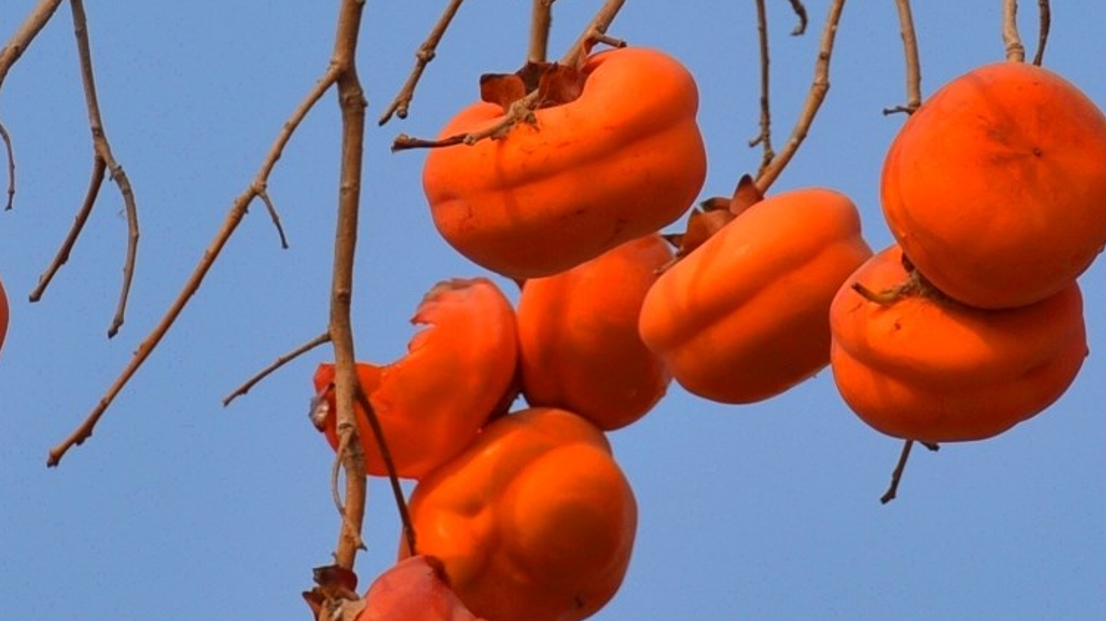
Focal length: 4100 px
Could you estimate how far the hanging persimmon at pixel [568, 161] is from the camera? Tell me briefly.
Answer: Along the camera's viewing axis, the hanging persimmon at pixel [568, 161] is 0.919 metres out.
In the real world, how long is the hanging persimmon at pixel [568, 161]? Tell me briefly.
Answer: At full length, the hanging persimmon at pixel [568, 161] measures close to 0.064 metres.
